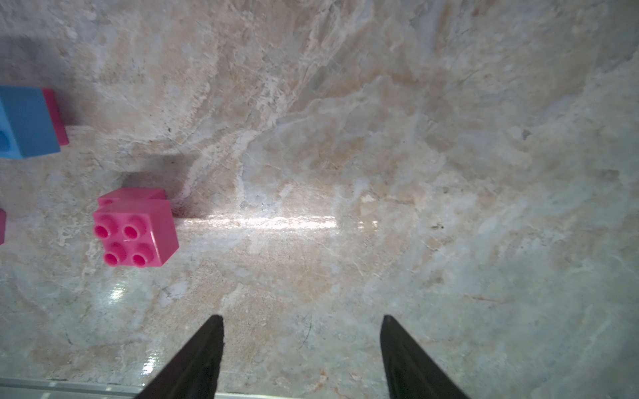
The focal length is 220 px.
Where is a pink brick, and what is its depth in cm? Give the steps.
Pixel: (134, 227)
Edge pixels: (135, 199), (135, 265)
Apparent size = 265 - 199 = 66 px
Physical size ~ 3.5 cm
Depth = focal length * physical size / apparent size = 220 * 3.5 / 66 = 11.7 cm
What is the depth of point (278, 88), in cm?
12.8
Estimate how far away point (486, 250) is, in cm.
15.6
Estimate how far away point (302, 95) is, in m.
0.13
